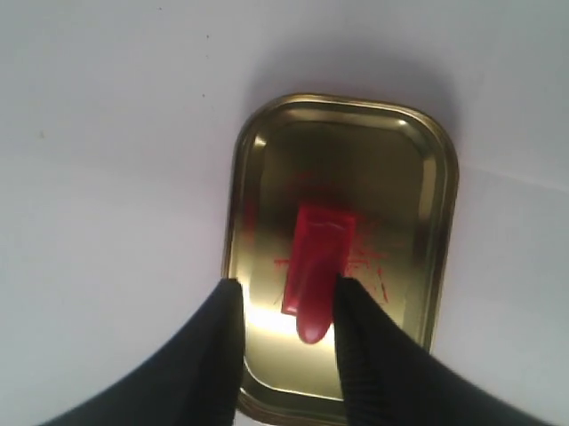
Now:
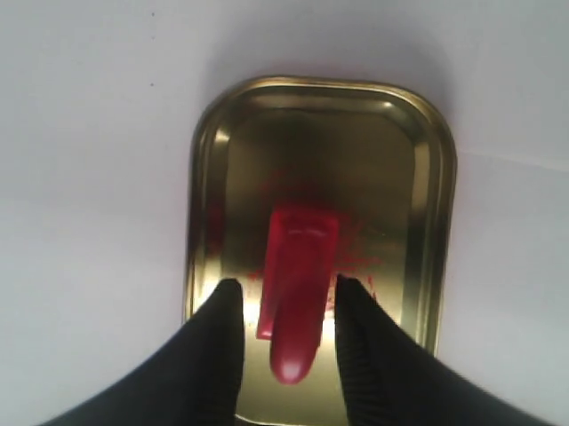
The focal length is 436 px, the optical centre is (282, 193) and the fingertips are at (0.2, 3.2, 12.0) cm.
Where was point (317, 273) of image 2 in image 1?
[335, 257]
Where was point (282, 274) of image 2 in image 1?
[305, 260]
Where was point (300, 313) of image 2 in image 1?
[319, 293]
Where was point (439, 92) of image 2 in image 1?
[449, 114]
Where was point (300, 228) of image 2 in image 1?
[322, 220]
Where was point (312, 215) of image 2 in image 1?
[333, 211]
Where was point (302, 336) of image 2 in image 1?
[320, 311]
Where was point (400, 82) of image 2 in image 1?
[414, 104]
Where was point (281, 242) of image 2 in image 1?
[307, 230]
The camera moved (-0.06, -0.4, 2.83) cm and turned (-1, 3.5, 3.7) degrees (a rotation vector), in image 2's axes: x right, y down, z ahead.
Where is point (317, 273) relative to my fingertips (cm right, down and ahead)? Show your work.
Same point in image 1: (335, 257)
Lens distortion: small
Corrected for the turn = (335, 257) rotated by (1, -3.5, -3.7) degrees = (312, 246)
Disparity in y = 246 - 273 = -27 px
Pixels from centre = 246 - 193 = 53 px
Depth = (focal length * move down - pixels from centre * move ahead) / disparity = (436 * (-0.4) - 53 * 2.83) / (-27) = (-174.4 - 149.99) / (-27) = -324.39 / (-27) = 12.0 cm
Right of the camera = (x - centre x) * depth / focal length = (317 - 282) * 12.0 / 436 = 1.0 cm
Down from the camera = (y - centre y) * depth / focal length = (273 - 193) * 12.0 / 436 = 2.2 cm
Offset = (right, down, depth) - fingertips = (1.0, 2.2, 12.0) - (0.2, 3.2, 12.0) = (0.8, -1.0, 0.0) cm
If I closed now, would that point be between the fingertips? yes
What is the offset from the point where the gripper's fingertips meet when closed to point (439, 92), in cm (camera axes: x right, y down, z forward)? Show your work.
Same point in image 1: (449, 114)
Lens distortion: small
Corrected for the turn = (449, 114) rotated by (1, -3.5, -3.7) degrees = (414, 98)
Disparity in x = 414 - 439 = -25 px
Pixels from centre = 414 - 282 = 132 px
Depth = (focal length * move right - pixels from centre * move ahead) / disparity = (436 * (-0.06) - 132 * 2.83) / (-25) = (-26.16 - 373.56) / (-25) = -399.72 / (-25) = 16.0 cm
Right of the camera = (x - centre x) * depth / focal length = (439 - 282) * 16.0 / 436 = 5.8 cm
Down from the camera = (y - centre y) * depth / focal length = (92 - 193) * 16.0 / 436 = -3.7 cm
Offset = (right, down, depth) - fingertips = (5.8, -3.7, 16.0) - (0.2, 3.2, 12.0) = (5.6, -6.9, 4.0) cm
If I closed now, would that point be between the fingertips? no
